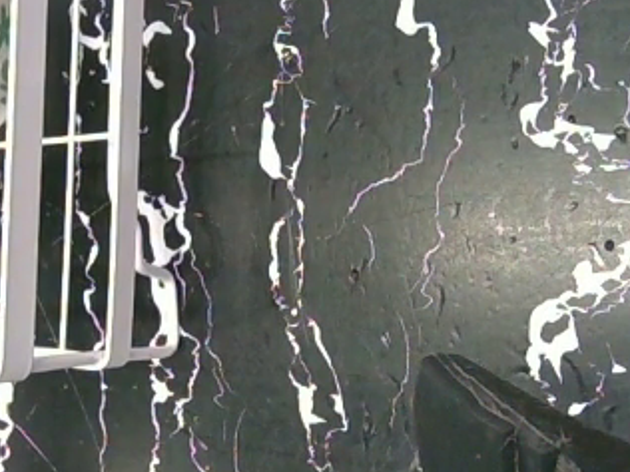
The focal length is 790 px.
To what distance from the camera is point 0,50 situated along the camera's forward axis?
268 mm

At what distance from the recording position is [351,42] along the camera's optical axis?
0.995ft

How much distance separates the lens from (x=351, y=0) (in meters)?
0.305

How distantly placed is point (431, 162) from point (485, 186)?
2.1cm

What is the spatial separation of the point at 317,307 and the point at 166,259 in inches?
2.75

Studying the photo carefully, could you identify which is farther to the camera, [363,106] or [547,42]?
[363,106]

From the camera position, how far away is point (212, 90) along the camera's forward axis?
0.322 m

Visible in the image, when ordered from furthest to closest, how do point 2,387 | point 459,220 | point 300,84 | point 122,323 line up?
point 2,387 → point 300,84 → point 459,220 → point 122,323

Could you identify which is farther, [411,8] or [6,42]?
[411,8]

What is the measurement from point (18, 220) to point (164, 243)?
0.377 feet

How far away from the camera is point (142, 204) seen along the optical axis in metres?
0.330

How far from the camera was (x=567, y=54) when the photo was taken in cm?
27.6

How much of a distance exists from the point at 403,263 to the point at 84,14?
0.603 ft

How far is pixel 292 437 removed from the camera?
0.299 metres

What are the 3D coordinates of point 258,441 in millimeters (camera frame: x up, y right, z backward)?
(-81, -22, -303)

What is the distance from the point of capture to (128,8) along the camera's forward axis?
26.3 cm

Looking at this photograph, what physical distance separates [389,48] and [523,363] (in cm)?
12.3

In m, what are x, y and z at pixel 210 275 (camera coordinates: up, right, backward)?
(-0.016, -0.043, -0.316)

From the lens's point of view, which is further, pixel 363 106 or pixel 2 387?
pixel 2 387

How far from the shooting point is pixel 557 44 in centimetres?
27.8

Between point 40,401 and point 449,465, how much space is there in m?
0.260

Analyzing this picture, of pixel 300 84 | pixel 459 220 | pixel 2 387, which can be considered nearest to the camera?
pixel 459 220

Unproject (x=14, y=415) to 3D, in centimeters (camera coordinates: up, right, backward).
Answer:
(-8.3, -13.8, -34.6)
